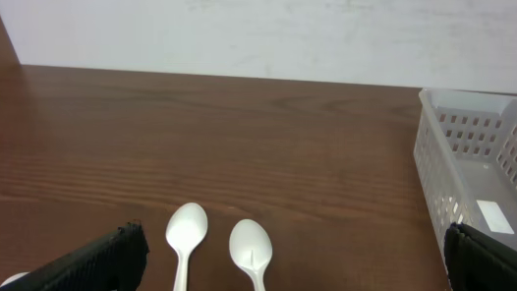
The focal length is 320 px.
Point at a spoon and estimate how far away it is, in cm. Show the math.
Location: (249, 241)
Endpoints: (234, 261), (268, 261)
Size in pixels = 268 - 234 = 34 px
True size: about 3.0 cm
Distance from the camera = focal length * true size / size in pixels = 320 * 3.0 / 34 = 28.2 cm
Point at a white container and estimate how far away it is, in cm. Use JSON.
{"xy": [498, 156], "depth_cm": 37.9}
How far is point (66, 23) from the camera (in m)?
0.569
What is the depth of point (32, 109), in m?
0.478
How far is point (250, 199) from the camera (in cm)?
34.1
